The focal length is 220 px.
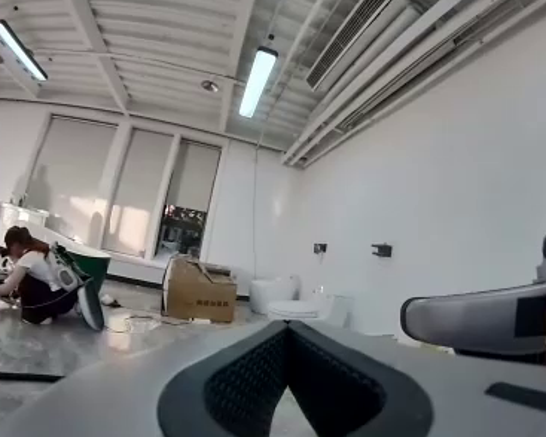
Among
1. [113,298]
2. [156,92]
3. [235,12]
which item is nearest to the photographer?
[235,12]

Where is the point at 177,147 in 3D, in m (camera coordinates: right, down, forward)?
(-1.684, -1.237, 3.709)

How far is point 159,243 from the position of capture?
11.715 ft

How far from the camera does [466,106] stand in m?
1.230

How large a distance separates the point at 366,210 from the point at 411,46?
160.9 cm

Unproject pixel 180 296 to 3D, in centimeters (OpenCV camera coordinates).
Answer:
(-102.7, 86.9, 234.6)

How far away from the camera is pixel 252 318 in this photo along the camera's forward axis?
279.2 centimetres

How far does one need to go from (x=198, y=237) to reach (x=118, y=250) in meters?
1.378

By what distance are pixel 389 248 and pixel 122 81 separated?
4147mm

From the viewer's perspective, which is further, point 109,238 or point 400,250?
point 109,238

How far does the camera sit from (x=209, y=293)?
96.49 inches

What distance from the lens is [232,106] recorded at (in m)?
3.145

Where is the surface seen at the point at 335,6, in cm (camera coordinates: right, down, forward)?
(50.3, -178.4, 140.5)

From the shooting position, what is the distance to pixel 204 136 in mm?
3791

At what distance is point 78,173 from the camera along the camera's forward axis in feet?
10.481

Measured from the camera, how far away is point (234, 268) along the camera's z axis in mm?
3663

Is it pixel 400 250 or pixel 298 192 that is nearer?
pixel 400 250

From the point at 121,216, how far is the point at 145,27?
2.820 metres

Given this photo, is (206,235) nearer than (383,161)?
No

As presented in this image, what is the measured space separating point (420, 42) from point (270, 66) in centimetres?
136.0

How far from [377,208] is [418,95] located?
1.173 metres

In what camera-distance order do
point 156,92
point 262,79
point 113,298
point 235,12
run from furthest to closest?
point 156,92 → point 113,298 → point 262,79 → point 235,12

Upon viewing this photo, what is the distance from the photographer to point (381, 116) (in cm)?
219.0
